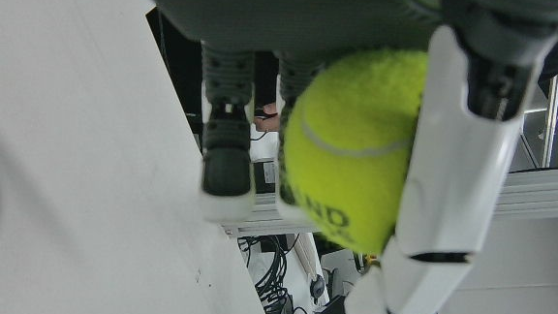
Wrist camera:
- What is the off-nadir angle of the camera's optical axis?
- 74°
